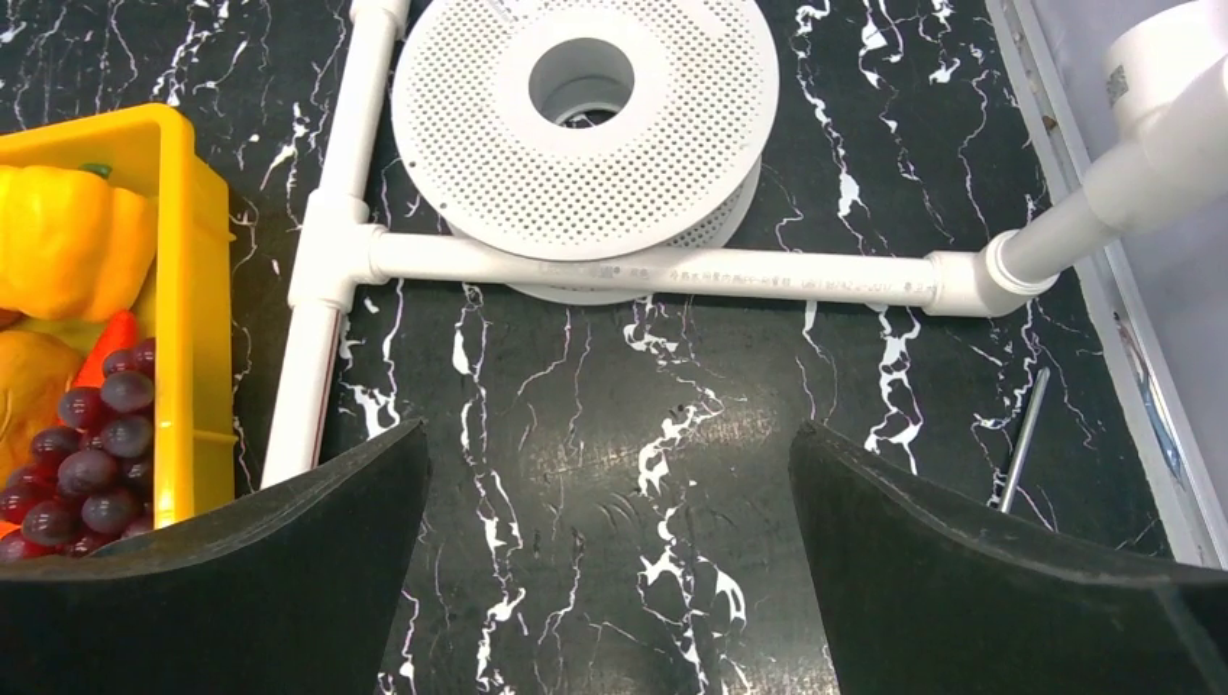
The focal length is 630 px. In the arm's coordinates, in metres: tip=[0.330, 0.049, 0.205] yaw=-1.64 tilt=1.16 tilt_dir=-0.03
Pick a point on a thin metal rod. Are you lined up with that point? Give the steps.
Thin metal rod: pixel (1041, 375)
Spot straight below the gripper: (635, 488)
Offset right in the picture ≈ 0.218 m
Offset up in the picture ≈ 0.054 m
Picture right, in the arm's axes = (cos(yaw), sin(yaw)) = (cos(-1.64), sin(-1.64)) = (-0.069, -0.998)
Picture up, in the arm's axes = (-sin(yaw), cos(yaw)) = (0.998, -0.069)
Move = offset right × picture right + offset up × picture up = 0.218 × (-0.069, -0.998) + 0.054 × (0.998, -0.069) = (0.039, -0.221) m
New position = tip + move = (0.330, 0.049) + (0.039, -0.221) = (0.369, -0.172) m
Distance to move = √(0.039² + (-0.221)²) = 0.224 m
Lined up (within 0.02 m)? 0.224 ≥ 0.02, so no
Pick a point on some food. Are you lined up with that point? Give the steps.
Food: pixel (78, 225)
Spot straight below the gripper: (635, 488)
Offset right in the picture ≈ -0.291 m
Offset up in the picture ≈ 0.138 m
Picture right, in the arm's axes = (cos(yaw), sin(yaw)) = (cos(-1.64), sin(-1.64)) = (-0.069, -0.998)
Picture up, in the arm's axes = (-sin(yaw), cos(yaw)) = (0.998, -0.069)
Move = offset right × picture right + offset up × picture up = -0.291 × (-0.069, -0.998) + 0.138 × (0.998, -0.069) = (0.158, 0.281) m
New position = tip + move = (0.330, 0.049) + (0.158, 0.281) = (0.488, 0.330) m
Distance to move = √(0.158² + 0.281²) = 0.322 m
Lined up (within 0.02 m)? 0.322 ≥ 0.02, so no
